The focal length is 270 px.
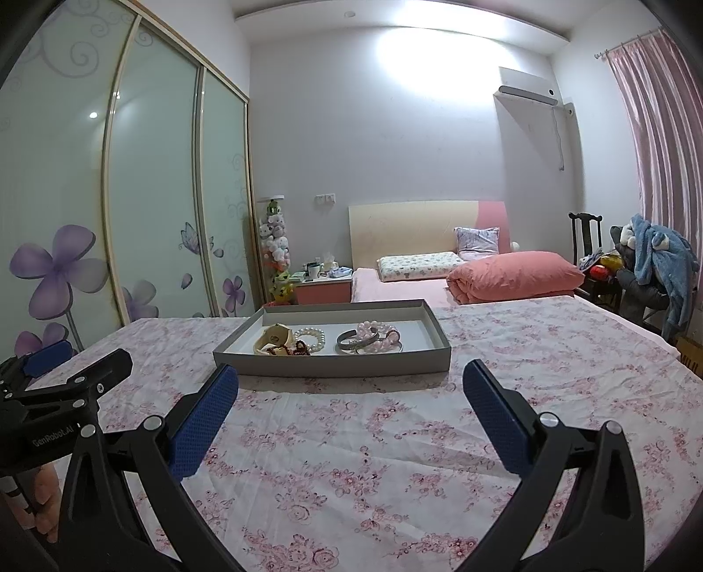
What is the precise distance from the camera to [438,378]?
0.309 meters

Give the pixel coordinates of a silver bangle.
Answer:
[351, 344]

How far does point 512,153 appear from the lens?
6.896 feet

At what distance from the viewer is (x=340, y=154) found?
221.1cm

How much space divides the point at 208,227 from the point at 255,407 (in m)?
1.660

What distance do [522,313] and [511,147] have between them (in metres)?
2.492

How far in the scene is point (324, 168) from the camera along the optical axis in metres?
2.246

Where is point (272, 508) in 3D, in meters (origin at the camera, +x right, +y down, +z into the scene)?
(-0.060, 0.169, 0.148)

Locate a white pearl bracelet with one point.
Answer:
(310, 338)

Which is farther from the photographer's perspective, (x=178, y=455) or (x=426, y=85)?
(x=426, y=85)

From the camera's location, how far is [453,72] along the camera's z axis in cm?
193.7

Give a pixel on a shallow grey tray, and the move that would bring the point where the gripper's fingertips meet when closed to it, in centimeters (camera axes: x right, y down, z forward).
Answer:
(334,363), offset (-2.3, 6.0, 19.7)

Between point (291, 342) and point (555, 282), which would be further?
point (555, 282)

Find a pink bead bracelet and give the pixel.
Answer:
(379,334)

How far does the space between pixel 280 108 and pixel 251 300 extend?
1823 millimetres

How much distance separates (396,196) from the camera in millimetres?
2273

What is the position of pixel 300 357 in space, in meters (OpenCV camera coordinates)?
(-0.064, 0.090, 0.328)

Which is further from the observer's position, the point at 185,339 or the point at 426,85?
the point at 426,85

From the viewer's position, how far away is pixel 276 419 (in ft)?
0.845

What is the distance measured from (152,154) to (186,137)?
1.247ft

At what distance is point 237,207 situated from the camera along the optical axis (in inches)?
80.32

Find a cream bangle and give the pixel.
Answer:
[273, 338]
